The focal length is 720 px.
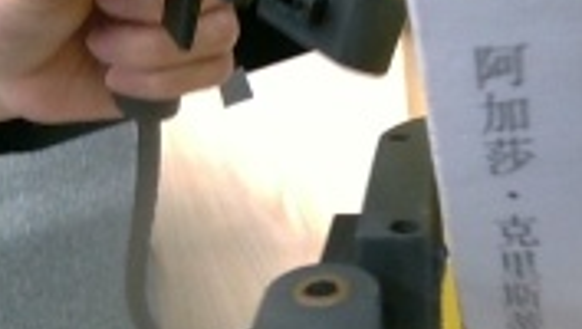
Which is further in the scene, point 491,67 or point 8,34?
point 8,34

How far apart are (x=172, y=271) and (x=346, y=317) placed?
1.116ft

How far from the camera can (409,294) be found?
75 mm

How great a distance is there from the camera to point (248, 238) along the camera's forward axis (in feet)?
1.314

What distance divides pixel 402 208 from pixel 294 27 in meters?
0.118

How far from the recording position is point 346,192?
1.338 ft

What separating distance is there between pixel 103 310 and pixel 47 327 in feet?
0.318

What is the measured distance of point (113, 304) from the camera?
139.7 cm

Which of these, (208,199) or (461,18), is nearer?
(461,18)

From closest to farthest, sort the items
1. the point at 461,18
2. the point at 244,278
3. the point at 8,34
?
the point at 461,18
the point at 8,34
the point at 244,278

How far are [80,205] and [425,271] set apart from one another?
5.446 feet

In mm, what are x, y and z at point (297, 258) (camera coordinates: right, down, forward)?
(5, 48, 378)

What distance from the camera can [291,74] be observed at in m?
0.529

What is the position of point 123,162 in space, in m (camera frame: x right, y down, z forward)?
(-0.368, -0.006, 1.756)

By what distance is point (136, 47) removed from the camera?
0.860 ft

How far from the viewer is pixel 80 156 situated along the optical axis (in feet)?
5.972

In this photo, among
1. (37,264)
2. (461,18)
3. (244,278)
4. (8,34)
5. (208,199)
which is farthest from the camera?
(37,264)

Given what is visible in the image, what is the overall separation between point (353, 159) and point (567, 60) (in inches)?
14.84

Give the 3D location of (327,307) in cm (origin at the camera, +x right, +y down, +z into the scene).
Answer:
(0.4, 1.3, 6.8)

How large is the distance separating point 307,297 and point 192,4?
0.171m

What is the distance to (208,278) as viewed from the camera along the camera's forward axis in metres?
0.387

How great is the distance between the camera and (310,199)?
0.412m
